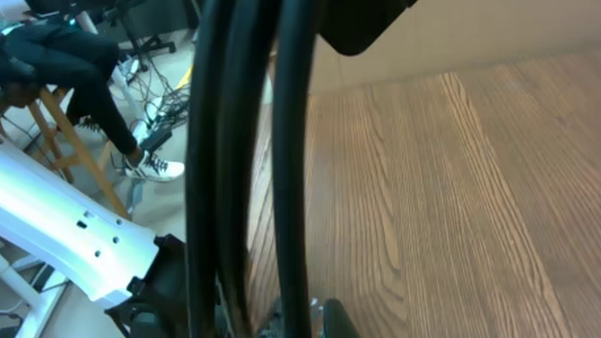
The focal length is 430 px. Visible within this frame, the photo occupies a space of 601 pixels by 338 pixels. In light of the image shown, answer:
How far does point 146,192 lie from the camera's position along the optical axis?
2271 mm

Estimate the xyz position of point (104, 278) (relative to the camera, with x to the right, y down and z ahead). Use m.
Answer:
(-0.163, 0.091, 0.362)

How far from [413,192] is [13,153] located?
0.480 metres

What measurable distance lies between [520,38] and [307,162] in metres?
0.486

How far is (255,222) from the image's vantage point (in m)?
0.646

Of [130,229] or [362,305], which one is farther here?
[362,305]

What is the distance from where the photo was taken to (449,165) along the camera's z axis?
0.643 m

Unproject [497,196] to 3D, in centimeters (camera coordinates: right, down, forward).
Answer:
(27.0, 3.8, 57.2)

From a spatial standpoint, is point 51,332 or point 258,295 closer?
point 258,295

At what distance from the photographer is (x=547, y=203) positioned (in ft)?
1.785

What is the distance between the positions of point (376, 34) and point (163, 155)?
258.9cm

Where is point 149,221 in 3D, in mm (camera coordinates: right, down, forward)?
(-725, 252, 2087)

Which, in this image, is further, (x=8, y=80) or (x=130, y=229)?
(x=8, y=80)

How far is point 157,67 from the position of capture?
364.6 centimetres

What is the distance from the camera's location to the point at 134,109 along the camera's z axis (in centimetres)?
285.3

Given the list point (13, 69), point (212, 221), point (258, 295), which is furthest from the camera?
point (13, 69)

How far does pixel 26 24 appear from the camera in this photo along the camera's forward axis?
5.761ft

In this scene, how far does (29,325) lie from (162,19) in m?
2.908

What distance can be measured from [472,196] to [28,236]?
1.684 feet

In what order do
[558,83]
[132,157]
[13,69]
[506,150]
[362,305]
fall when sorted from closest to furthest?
[362,305] → [506,150] → [558,83] → [13,69] → [132,157]

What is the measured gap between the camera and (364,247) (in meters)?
0.560

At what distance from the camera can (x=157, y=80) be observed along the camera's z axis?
3.369 m

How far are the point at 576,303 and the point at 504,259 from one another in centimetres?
8.4
